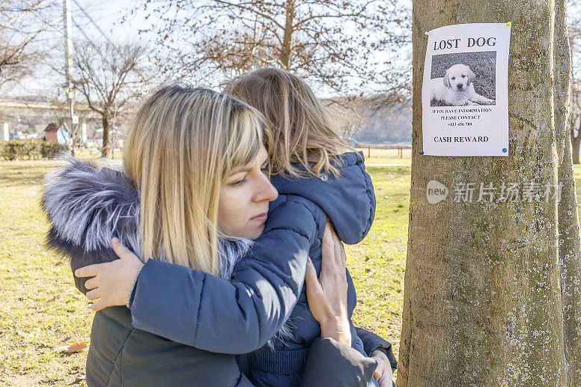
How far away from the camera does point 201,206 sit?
1.53 m

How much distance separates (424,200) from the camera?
2.21 m

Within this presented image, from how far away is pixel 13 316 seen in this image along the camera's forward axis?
14.5ft

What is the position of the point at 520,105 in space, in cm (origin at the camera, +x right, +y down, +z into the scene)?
(94, -36, 195)

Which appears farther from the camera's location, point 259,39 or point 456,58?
point 259,39

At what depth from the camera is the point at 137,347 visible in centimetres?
141

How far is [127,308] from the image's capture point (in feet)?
4.82

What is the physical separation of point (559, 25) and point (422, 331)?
1.61 meters

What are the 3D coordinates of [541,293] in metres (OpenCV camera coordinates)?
(1.06, 0.42, 2.01)

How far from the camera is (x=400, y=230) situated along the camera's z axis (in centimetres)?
820

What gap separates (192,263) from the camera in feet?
4.99

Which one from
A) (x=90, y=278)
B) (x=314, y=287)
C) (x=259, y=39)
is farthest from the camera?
(x=259, y=39)

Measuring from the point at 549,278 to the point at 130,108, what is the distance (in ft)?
103

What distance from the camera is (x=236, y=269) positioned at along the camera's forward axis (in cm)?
156

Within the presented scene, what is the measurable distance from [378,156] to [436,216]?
139 ft

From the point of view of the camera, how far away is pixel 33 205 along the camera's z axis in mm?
10880

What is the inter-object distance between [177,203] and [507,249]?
1.37 metres

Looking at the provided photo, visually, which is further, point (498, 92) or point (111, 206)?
point (498, 92)

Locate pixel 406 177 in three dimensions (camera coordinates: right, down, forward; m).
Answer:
(4.65, -0.66, 19.02)

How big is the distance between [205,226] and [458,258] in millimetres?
1155

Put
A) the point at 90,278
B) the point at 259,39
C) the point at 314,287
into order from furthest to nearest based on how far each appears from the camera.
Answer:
the point at 259,39 > the point at 314,287 > the point at 90,278

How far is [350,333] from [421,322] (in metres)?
0.47

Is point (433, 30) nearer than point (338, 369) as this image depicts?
No
